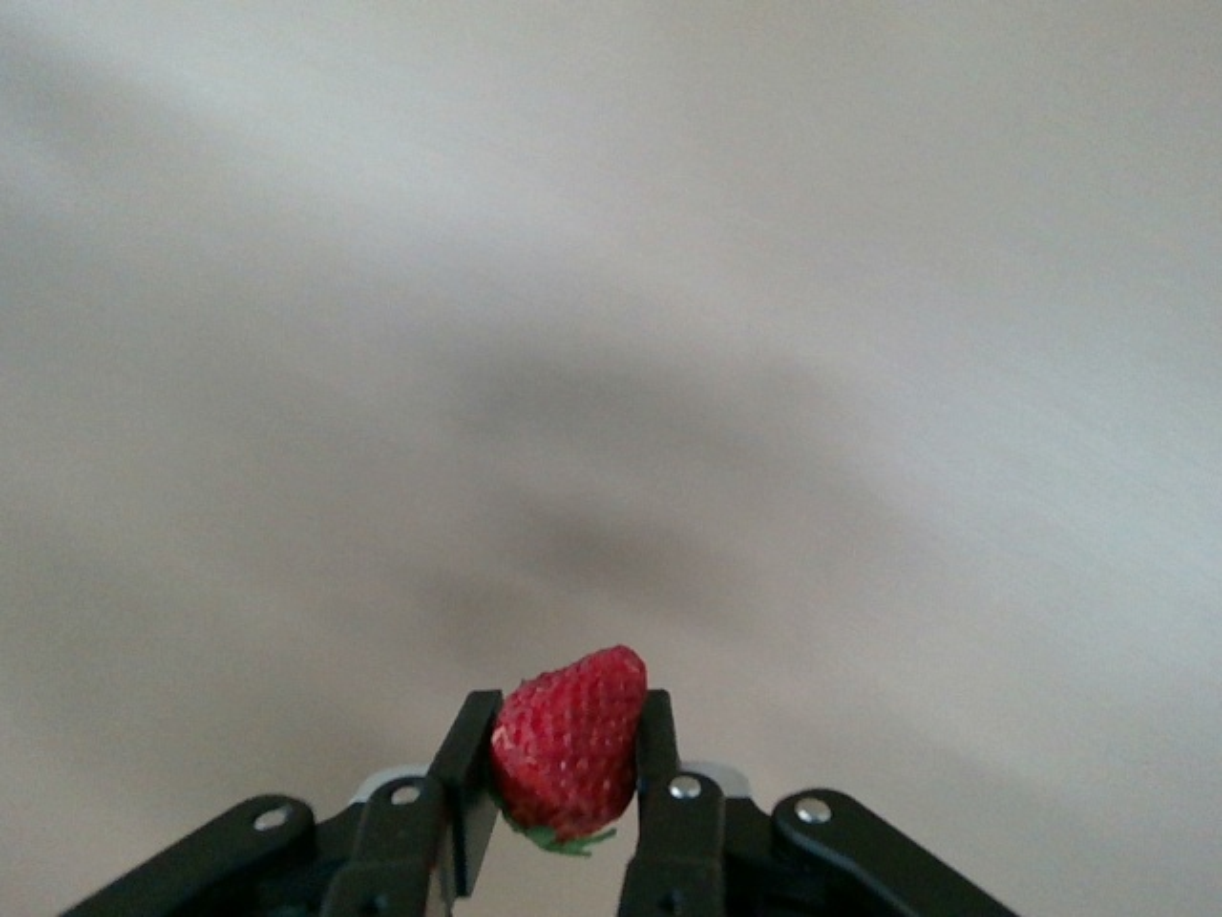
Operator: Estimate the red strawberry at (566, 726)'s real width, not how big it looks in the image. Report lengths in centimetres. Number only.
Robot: 2.6
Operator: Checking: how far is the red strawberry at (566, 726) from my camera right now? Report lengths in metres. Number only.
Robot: 0.134
